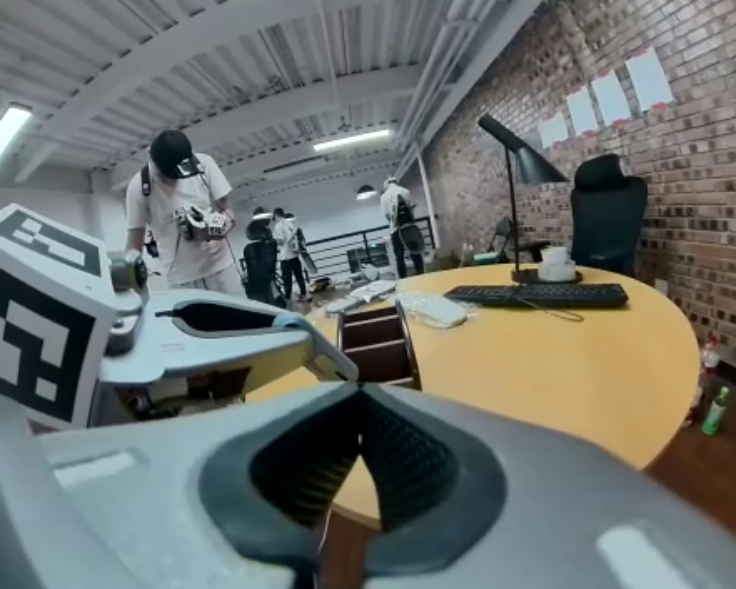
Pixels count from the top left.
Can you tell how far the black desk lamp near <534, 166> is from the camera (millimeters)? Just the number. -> 570
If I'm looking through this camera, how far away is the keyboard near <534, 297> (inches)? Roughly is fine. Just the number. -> 21
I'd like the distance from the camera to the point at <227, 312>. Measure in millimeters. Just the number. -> 170
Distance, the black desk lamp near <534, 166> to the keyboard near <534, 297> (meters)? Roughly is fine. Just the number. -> 0.37
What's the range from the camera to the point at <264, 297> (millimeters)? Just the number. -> 2155
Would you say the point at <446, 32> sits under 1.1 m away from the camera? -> No
